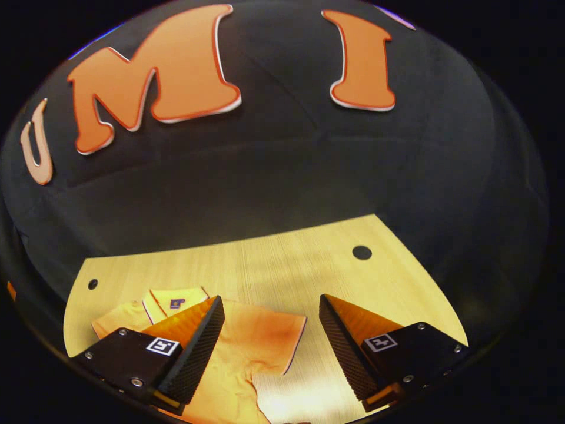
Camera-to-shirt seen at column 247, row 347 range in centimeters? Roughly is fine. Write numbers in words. twenty-six centimetres
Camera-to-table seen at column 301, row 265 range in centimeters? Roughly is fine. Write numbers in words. forty-four centimetres
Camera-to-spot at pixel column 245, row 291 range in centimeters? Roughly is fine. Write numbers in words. thirty-eight centimetres
